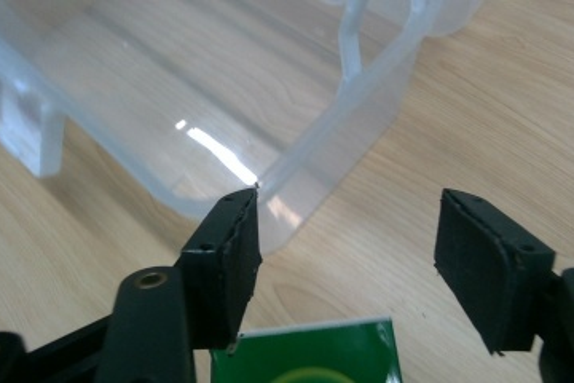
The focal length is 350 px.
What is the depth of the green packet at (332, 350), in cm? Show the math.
Real size ≈ 6.3 cm
Edges: (235, 350), (396, 350)
Size in pixels = 396 - 235 = 161 px
Depth = focal length × real size / size in pixels = 350 × 6.3 / 161 = 13.7 cm
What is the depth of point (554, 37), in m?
0.296
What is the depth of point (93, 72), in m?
0.299
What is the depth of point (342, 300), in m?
0.216
